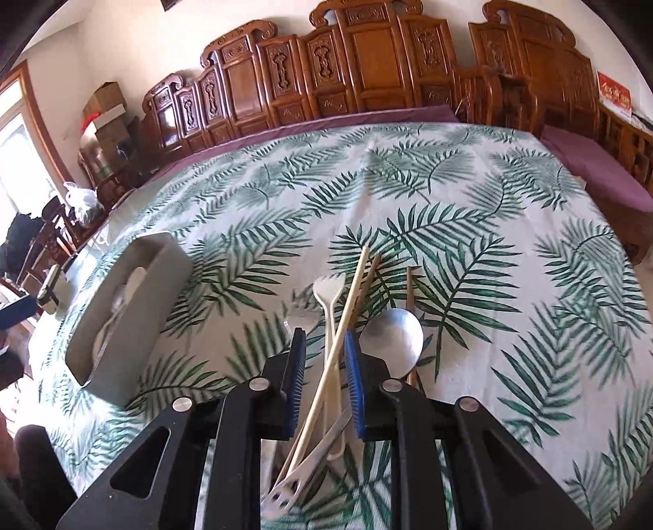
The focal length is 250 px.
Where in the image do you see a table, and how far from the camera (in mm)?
[469,196], 246 mm

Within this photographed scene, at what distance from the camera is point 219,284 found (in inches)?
9.82

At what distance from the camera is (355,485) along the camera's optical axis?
10.8 cm

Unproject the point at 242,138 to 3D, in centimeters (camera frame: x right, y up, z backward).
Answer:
(-45.4, 75.6, -118.2)

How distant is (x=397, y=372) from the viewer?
0.474 ft

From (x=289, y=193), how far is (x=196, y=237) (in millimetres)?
151

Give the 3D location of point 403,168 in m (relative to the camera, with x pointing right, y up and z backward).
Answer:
(0.109, 0.147, -0.314)

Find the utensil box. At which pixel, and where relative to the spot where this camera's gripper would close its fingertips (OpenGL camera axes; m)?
(131, 314), offset (-0.190, -0.002, -0.060)

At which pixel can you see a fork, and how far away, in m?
[329, 294], 0.181 m

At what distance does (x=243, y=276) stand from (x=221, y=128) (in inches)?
55.10

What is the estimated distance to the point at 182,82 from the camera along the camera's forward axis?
3.450 ft

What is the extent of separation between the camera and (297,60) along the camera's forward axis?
87.2 centimetres

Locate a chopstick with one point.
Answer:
(339, 338)

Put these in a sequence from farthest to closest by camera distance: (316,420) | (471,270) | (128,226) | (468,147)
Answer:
(128,226)
(468,147)
(471,270)
(316,420)

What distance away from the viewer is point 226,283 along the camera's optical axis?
249 millimetres

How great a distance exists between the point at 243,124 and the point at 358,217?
4.219ft

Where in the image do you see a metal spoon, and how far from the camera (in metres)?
[394,336], 0.155 metres

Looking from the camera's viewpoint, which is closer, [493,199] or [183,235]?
[493,199]

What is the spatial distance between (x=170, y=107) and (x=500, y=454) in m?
1.99

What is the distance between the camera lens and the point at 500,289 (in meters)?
0.17

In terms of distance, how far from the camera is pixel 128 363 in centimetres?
18.0

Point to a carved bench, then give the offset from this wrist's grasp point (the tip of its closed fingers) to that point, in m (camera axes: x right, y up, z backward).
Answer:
[367,78], offset (0.188, 0.909, -0.718)

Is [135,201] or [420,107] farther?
[420,107]
